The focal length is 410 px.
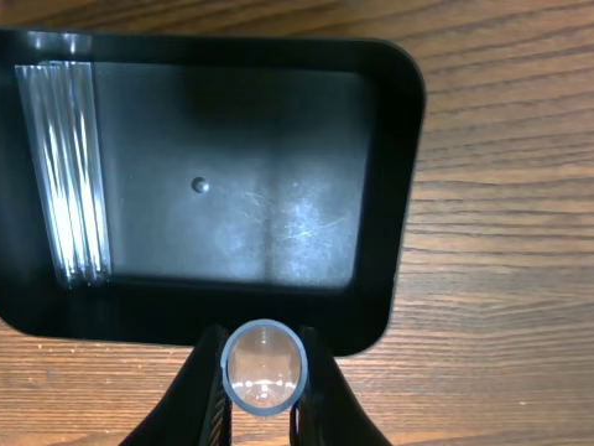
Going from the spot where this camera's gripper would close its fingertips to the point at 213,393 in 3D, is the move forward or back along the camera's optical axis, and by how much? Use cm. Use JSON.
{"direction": "back", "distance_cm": 2.3}

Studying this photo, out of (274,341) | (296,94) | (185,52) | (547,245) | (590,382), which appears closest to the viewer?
(274,341)

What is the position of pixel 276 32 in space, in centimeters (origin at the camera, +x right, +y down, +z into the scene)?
(-0.9, -8.4, 17.8)

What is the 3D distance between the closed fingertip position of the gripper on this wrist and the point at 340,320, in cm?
11.2

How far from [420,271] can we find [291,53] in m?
0.128

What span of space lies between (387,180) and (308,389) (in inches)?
5.05

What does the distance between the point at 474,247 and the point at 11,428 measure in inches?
12.08

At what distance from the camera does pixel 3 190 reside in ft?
0.560

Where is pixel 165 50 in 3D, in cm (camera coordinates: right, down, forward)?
(-5.4, -7.1, 16.3)

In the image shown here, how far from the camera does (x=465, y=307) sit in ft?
0.745

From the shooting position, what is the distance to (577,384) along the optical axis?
245 mm

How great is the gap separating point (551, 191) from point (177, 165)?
183mm

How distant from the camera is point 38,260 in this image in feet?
0.634

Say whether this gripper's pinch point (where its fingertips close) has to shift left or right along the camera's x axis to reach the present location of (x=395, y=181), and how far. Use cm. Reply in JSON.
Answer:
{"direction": "right", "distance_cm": 5.1}

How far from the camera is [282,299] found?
0.705 feet

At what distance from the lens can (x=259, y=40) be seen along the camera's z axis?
0.148m

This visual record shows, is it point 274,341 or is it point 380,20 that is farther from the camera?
point 380,20

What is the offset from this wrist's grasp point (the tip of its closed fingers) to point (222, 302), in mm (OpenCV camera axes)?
(-31, 10, 110)

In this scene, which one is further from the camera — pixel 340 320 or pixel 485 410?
pixel 485 410

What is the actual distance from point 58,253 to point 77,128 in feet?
0.217

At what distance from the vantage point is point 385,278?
187mm

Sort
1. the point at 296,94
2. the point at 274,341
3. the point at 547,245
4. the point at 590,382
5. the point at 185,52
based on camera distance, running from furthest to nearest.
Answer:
the point at 590,382 > the point at 547,245 > the point at 296,94 > the point at 185,52 > the point at 274,341

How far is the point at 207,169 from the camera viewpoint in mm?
197

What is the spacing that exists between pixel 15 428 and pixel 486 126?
1.089 feet

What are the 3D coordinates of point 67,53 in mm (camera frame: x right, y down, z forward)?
(-102, -75, 172)

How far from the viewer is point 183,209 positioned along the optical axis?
0.666 feet
